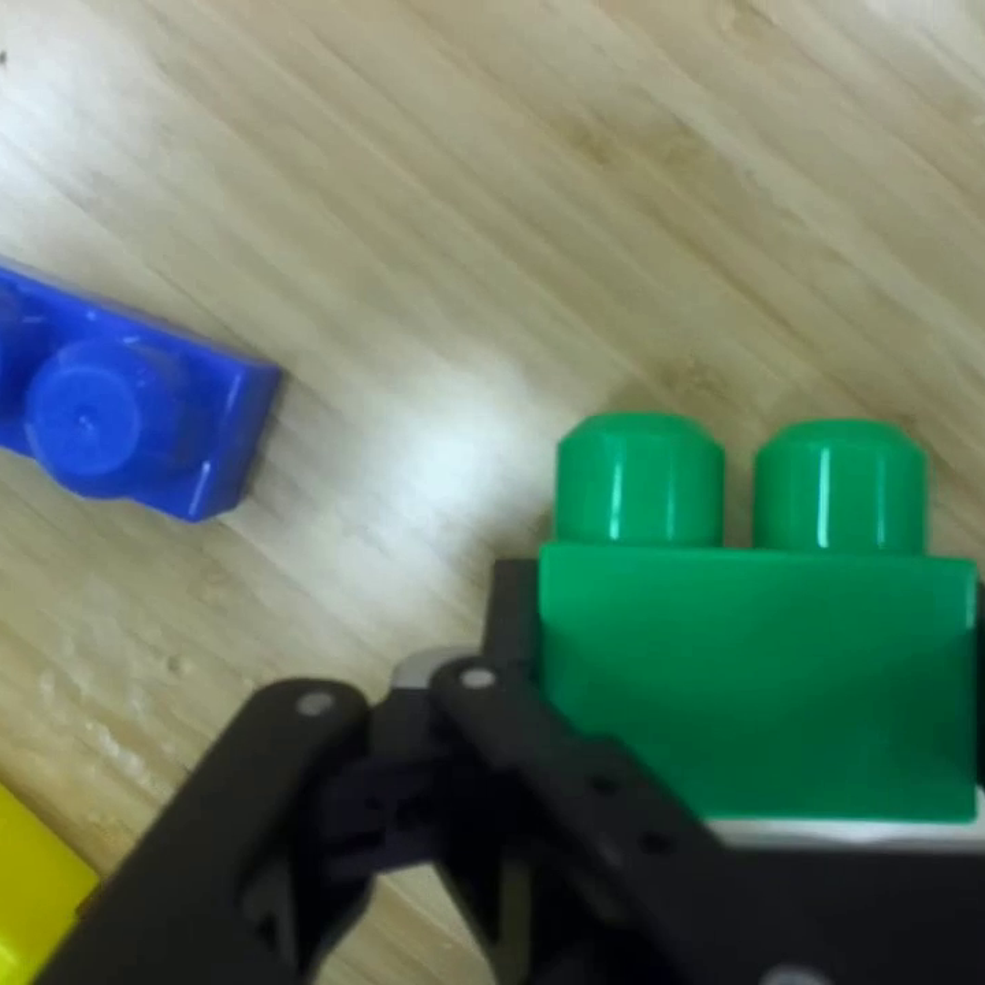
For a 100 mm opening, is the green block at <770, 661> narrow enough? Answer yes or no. yes
